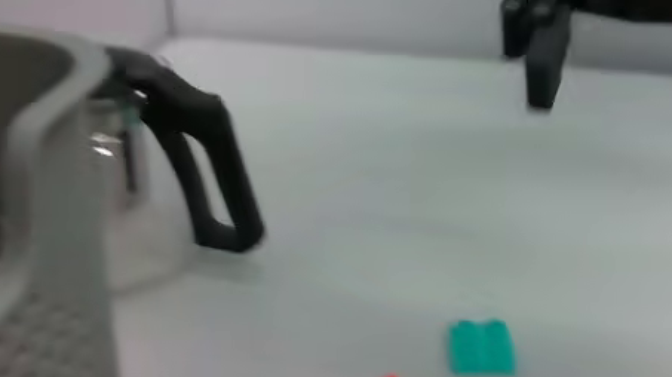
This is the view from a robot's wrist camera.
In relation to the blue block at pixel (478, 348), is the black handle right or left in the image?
left

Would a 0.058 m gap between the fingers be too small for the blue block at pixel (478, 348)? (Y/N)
N

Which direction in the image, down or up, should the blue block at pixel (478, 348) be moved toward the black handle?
up

